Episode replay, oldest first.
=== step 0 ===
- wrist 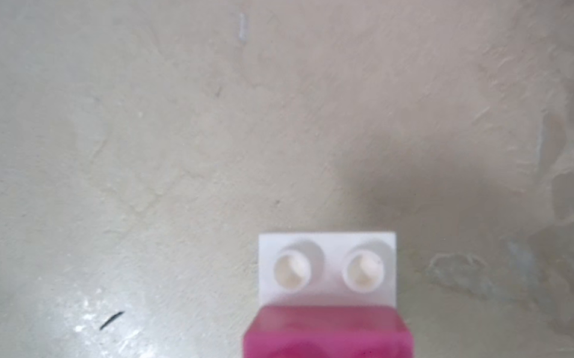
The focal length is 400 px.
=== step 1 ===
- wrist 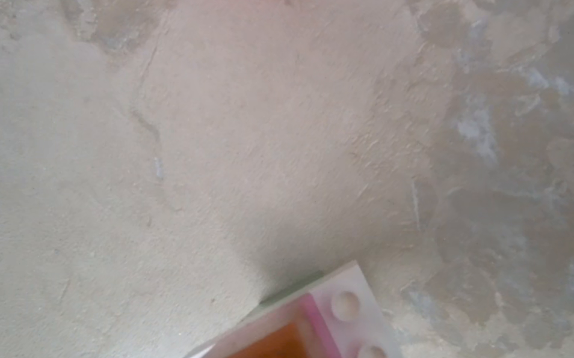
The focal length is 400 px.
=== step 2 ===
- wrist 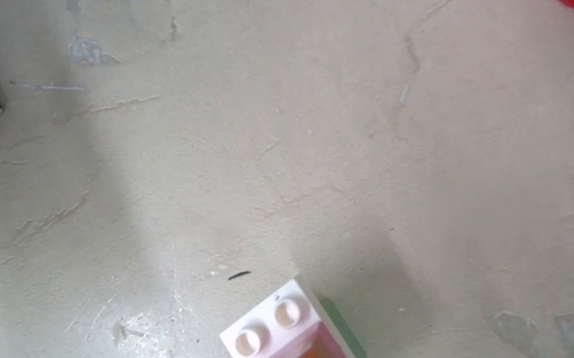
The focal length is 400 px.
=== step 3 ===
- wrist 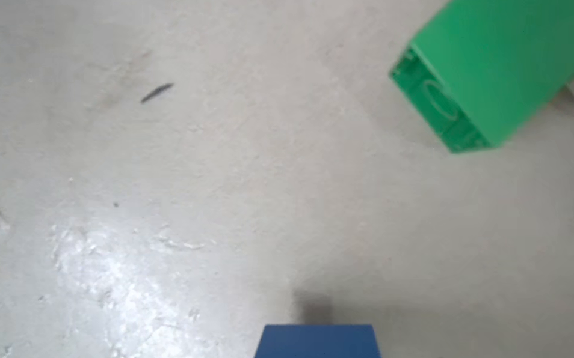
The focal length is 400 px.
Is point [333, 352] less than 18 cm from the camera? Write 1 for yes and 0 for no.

1

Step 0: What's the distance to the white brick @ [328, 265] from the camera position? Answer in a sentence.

Measured from the camera, the white brick @ [328, 265] is 8.9 cm away.

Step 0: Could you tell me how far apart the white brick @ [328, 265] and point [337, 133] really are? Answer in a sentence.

The vector from the white brick @ [328, 265] to point [337, 133] has a length of 7.2 cm.

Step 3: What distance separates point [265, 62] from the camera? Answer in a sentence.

Point [265, 62] lies at roughly 13.1 cm from the camera.

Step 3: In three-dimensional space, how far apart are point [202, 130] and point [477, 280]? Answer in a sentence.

The direct distance between point [202, 130] and point [477, 280] works out to 10.0 cm.

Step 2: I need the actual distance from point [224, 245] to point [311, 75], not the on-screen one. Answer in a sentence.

Measured in 3D, the distance from point [224, 245] to point [311, 75] is 8.9 cm.

